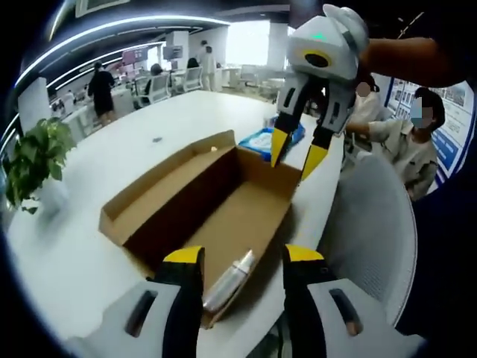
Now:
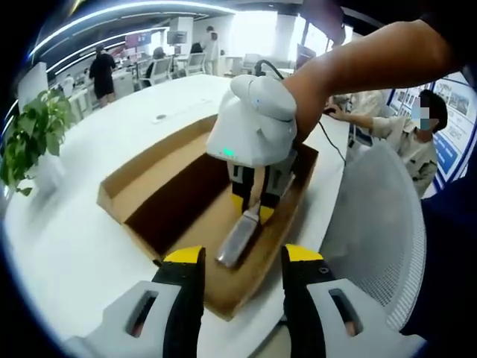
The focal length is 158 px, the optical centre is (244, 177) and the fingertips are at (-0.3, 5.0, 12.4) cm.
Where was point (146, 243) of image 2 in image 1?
[143, 264]
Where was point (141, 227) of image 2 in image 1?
[139, 249]
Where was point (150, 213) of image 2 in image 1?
[148, 234]
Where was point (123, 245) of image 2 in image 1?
[121, 266]
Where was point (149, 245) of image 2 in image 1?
[146, 266]
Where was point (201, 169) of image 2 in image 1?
[198, 187]
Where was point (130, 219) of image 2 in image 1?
[128, 242]
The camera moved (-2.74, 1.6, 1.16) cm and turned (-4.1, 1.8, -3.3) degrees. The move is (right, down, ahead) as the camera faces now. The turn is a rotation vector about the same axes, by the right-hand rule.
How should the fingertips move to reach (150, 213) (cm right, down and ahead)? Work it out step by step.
Match in image 1: (148, 234)
Lens distortion: too large to triangulate
Depth ~ 17.6 cm
Right of the camera ~ -12.3 cm
Down from the camera ~ 4.7 cm
Offset = (right, down, depth) - fingertips = (-12.3, 4.7, 17.6) - (-0.3, 5.0, 12.4) = (-12.0, -0.3, 5.2) cm
Would the fingertips close on that exact spot? no
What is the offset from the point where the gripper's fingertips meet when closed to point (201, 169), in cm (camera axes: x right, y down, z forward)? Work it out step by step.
Match in image 1: (198, 187)
Lens distortion: too large to triangulate
Depth ~ 24.2 cm
Right of the camera = (x - centre x) * depth / focal length = (201 - 244) * 24.2 / 158 = -6.6 cm
Down from the camera = (y - centre y) * depth / focal length = (169 - 177) * 24.2 / 158 = -1.2 cm
Offset = (right, down, depth) - fingertips = (-6.6, -1.2, 24.2) - (-0.3, 5.0, 12.4) = (-6.3, -6.2, 11.8) cm
Would the fingertips close on that exact spot? no
